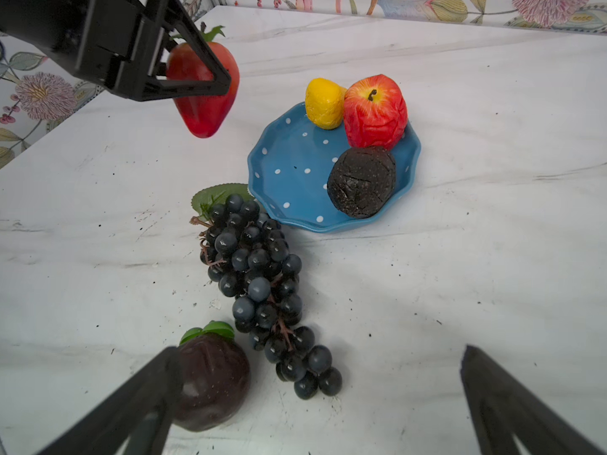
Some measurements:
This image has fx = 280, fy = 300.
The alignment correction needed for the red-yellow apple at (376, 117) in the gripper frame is 5.2 centimeters right and 3.8 centimeters up.
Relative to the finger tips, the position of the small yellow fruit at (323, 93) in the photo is higher.
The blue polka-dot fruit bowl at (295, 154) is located 28.2 centimeters from the end effector's fingertips.
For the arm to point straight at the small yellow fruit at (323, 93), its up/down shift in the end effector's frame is 5.3 centimeters up.
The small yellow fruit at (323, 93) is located 28.6 centimeters from the end effector's fingertips.
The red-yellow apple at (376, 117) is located 23.2 centimeters from the end effector's fingertips.
